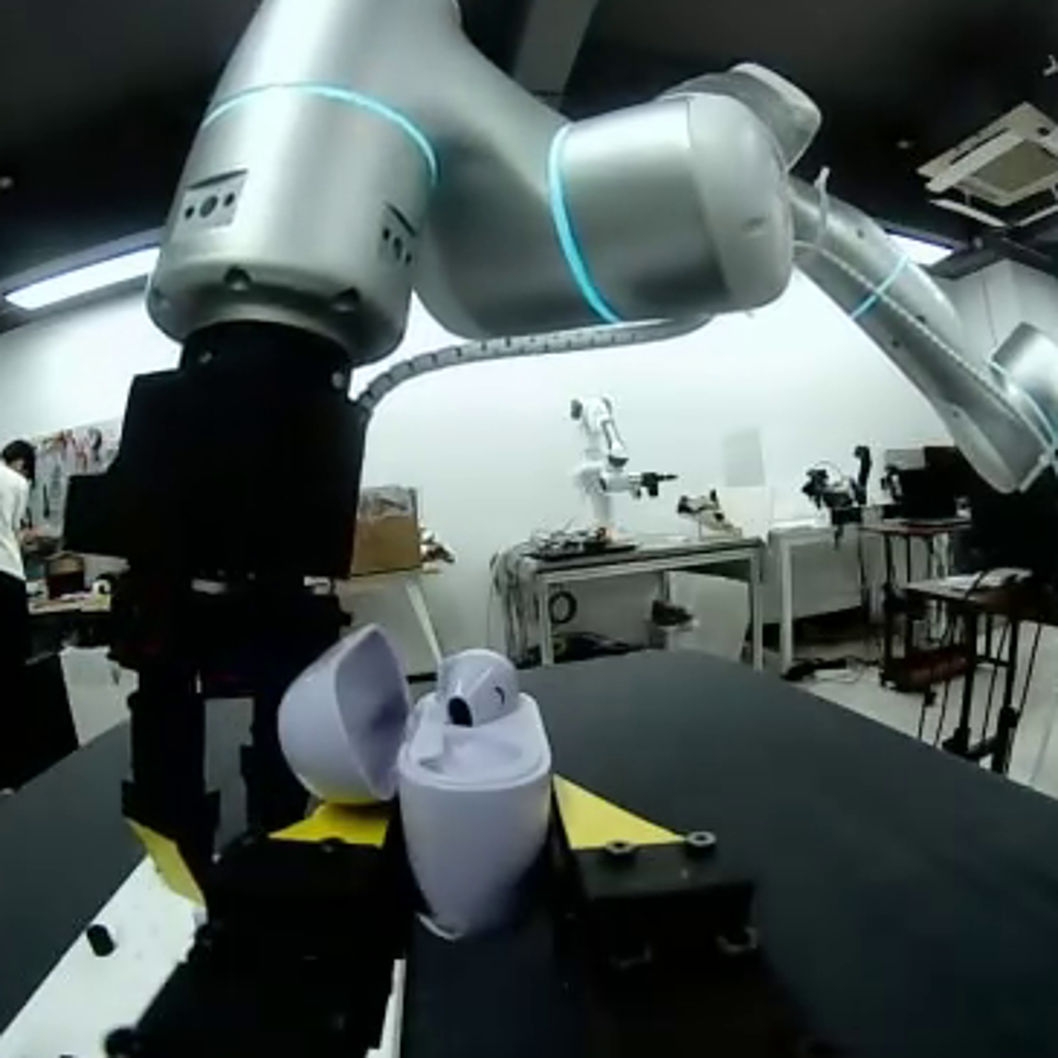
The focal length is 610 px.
Jaw opening for the earbud? -> 1.4 centimeters
What's the depth to the earbud? -> 10.6 centimeters
